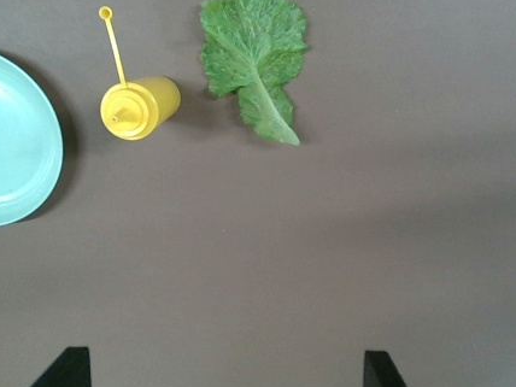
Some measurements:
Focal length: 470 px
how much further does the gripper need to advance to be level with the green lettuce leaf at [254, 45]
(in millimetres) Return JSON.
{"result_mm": 343}
